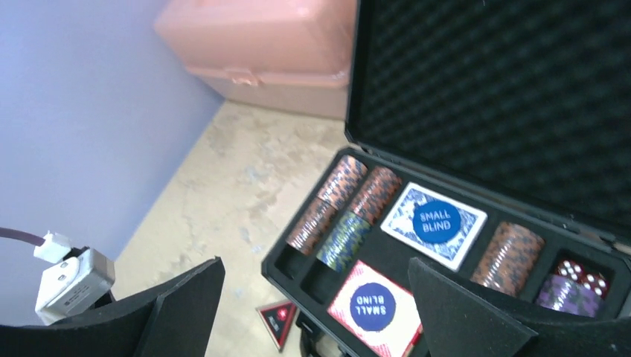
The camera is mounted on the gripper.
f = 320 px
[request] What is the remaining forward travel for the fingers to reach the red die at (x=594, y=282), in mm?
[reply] 55
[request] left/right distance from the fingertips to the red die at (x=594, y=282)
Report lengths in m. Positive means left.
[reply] -0.233
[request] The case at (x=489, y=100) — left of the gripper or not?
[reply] no
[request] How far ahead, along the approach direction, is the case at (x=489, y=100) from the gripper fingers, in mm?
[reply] 209
